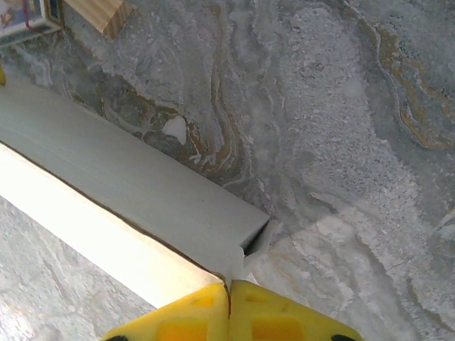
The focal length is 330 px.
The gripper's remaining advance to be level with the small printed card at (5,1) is 23 centimetres.
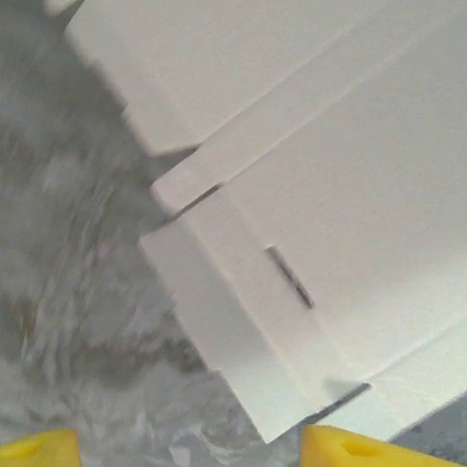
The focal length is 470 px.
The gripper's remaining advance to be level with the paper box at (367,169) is 16 centimetres.
